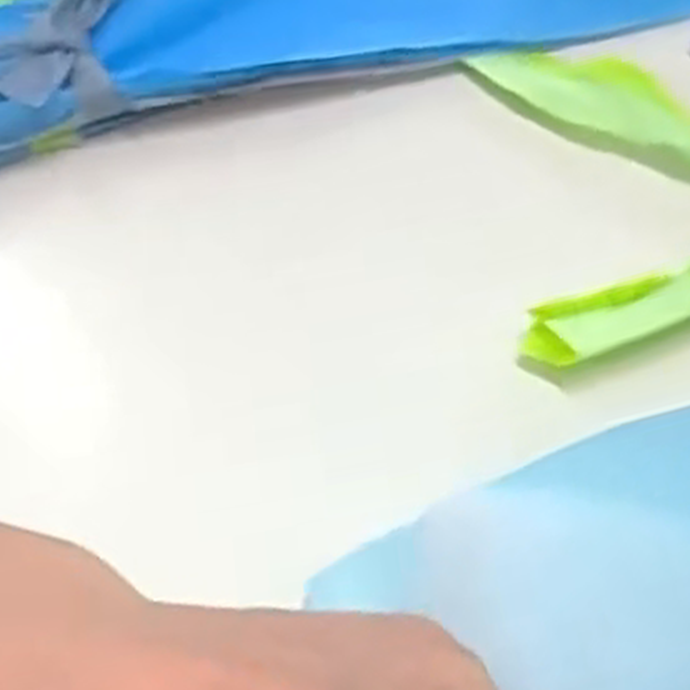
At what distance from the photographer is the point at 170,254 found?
404mm

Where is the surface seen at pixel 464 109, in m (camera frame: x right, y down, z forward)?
(0.039, -0.077, 0.393)

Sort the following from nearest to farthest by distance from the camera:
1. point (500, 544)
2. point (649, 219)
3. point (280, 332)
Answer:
point (500, 544), point (649, 219), point (280, 332)

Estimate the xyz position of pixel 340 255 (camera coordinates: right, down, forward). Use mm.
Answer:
(-1, -30, 404)

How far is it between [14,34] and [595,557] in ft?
0.879

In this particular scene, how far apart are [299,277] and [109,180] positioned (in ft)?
0.228

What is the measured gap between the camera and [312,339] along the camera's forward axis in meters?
0.412

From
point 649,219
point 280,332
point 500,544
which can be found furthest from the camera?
point 280,332

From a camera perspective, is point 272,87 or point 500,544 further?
point 272,87

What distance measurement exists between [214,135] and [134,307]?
0.063 metres

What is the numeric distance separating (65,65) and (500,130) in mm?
143

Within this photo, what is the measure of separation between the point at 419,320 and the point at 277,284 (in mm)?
48

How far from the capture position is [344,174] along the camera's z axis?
1.306 feet

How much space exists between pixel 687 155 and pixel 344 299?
0.393ft

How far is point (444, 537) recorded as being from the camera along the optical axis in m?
0.255

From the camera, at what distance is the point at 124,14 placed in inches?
16.31

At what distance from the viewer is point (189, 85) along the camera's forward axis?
402 mm

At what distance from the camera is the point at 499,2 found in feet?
1.398

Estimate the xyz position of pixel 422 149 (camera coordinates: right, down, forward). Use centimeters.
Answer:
(2.5, -6.4, 39.4)

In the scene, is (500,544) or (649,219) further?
(649,219)

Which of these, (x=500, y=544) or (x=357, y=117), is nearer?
(x=500, y=544)

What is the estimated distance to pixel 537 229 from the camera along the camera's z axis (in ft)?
1.273

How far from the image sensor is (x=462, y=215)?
394 mm
